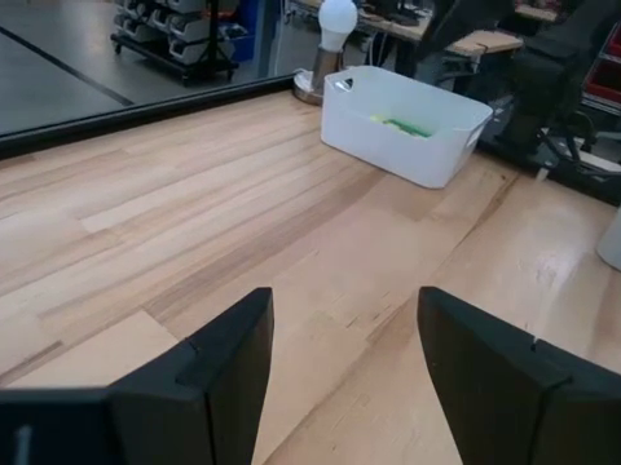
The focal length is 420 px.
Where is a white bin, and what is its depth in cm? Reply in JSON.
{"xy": [387, 96], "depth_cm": 61.3}
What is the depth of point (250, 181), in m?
0.455
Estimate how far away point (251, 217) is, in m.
0.403
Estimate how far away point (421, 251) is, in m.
0.406
